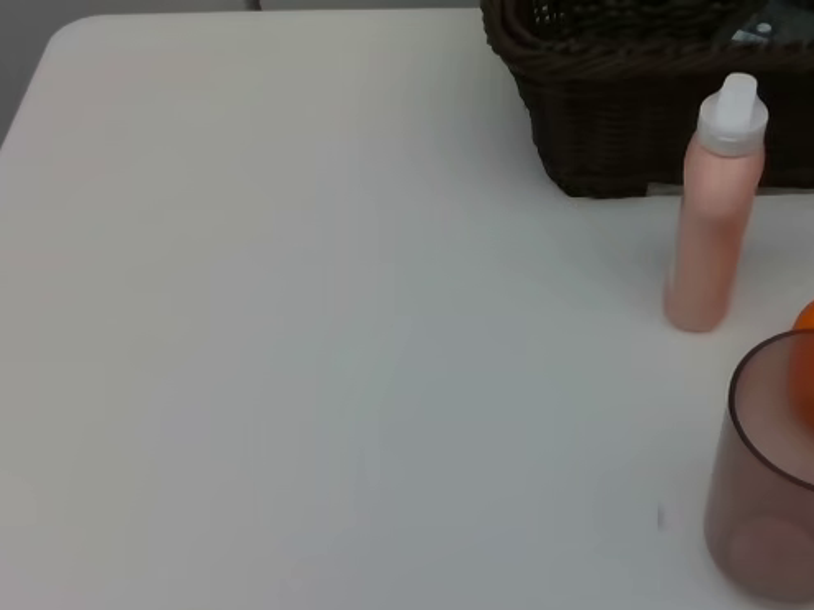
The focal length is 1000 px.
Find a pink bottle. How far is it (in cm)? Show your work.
Pixel: (726, 152)
Endpoints: (684, 196), (750, 209)
Size in the image = sqrt((750 - 684)**2 + (209 - 196)**2) = 67 px
Actual size ~ 2.9 cm
Depth = focal length * actual size / size in the image = 1000 * 2.9 / 67 = 43.3 cm
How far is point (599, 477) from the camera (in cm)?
43.9
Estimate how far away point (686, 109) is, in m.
0.481
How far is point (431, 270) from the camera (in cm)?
51.0
